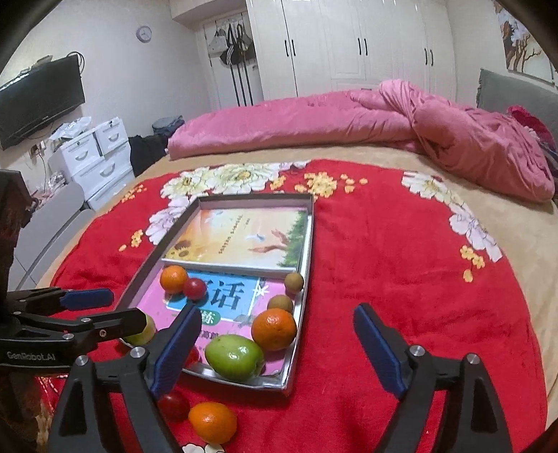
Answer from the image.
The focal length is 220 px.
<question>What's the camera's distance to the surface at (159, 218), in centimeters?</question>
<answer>About 40.8 cm from the camera.</answer>
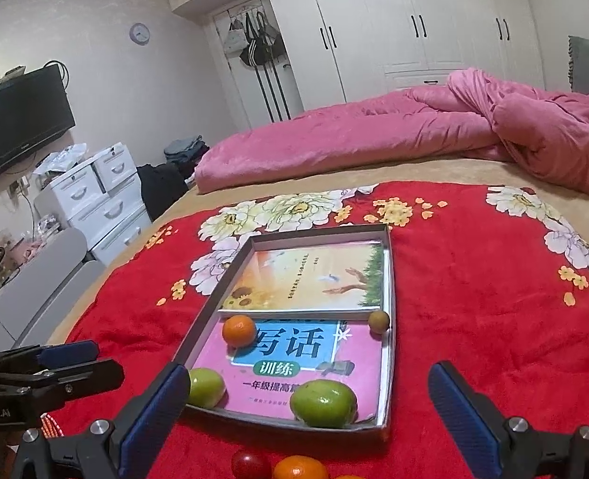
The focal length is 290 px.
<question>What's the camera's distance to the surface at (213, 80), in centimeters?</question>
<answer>About 293.4 cm from the camera.</answer>
